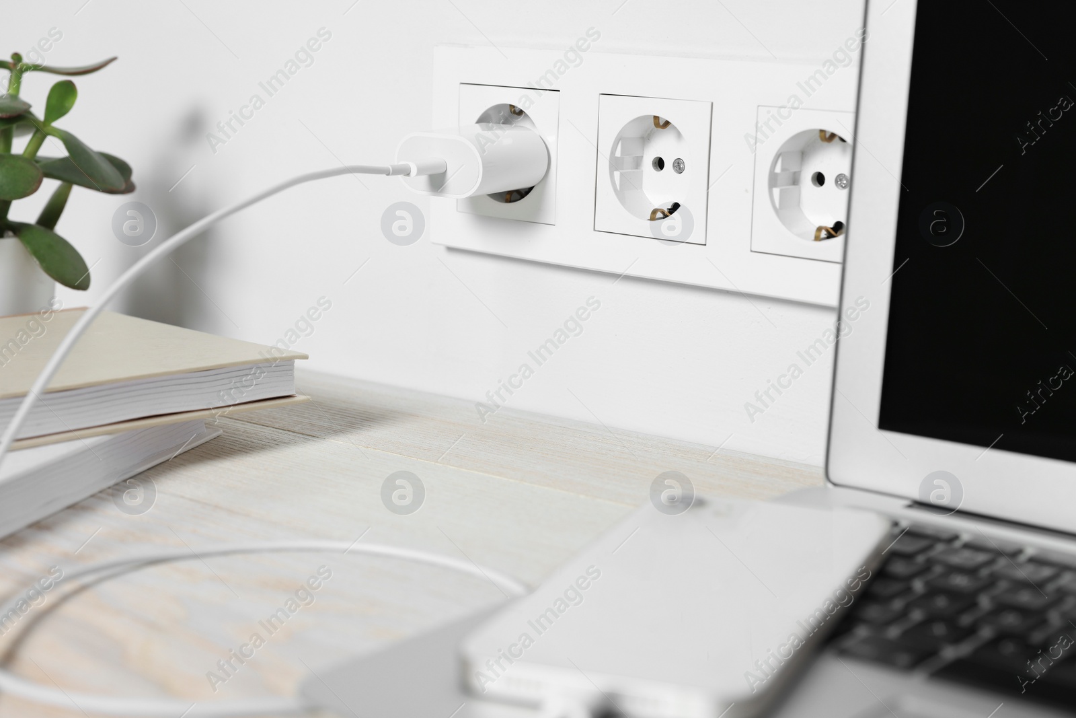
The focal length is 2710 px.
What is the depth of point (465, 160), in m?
1.133
